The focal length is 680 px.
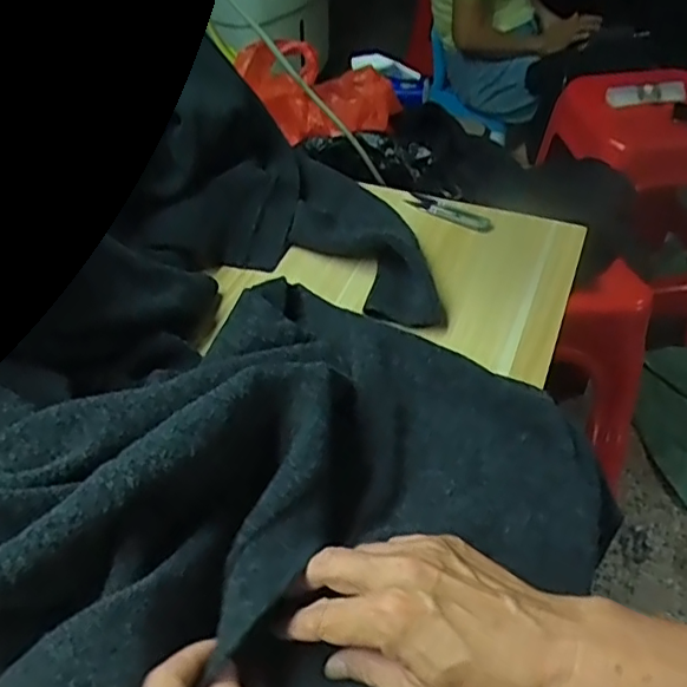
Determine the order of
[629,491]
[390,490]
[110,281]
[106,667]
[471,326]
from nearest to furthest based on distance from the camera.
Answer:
[106,667] → [390,490] → [110,281] → [471,326] → [629,491]

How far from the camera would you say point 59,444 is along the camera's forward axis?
1.328 feet

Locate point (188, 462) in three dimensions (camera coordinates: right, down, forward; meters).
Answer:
(-0.087, 0.066, 0.378)

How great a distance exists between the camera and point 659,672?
317mm

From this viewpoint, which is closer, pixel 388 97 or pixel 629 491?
pixel 388 97

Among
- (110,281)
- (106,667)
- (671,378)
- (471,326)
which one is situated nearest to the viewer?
(106,667)

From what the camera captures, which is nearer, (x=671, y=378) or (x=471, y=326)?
(x=471, y=326)

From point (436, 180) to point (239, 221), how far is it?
14.20 inches

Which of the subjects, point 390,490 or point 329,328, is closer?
point 390,490

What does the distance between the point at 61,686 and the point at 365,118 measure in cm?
81.8

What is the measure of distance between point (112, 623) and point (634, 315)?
2.840 feet

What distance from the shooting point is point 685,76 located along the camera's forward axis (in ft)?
4.214

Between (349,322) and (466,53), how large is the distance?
157.4cm

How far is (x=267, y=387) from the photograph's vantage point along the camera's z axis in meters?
0.434

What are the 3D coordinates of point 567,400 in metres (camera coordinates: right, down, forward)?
(0.454, 0.116, 1.372)

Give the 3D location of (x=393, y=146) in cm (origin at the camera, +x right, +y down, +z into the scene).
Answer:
(6.7, -26.1, 89.6)

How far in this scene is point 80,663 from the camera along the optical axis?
329mm

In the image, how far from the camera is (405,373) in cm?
53.8

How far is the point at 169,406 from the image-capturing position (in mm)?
446

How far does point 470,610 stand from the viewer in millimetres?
342

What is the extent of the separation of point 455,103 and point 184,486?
6.219 ft

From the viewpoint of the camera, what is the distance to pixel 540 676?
12.76 inches

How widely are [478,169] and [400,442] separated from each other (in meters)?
0.721
